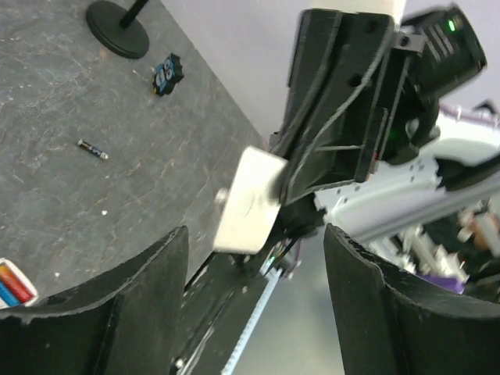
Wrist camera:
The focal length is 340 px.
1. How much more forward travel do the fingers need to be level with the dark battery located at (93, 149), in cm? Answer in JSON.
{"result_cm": 25.7}
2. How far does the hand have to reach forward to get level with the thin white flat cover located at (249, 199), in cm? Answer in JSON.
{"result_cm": 1.6}
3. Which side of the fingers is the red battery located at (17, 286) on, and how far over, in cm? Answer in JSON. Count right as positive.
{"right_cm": -23.7}
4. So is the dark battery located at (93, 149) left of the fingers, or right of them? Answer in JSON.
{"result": "left"}
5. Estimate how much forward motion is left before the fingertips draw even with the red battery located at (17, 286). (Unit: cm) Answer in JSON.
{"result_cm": 5.6}
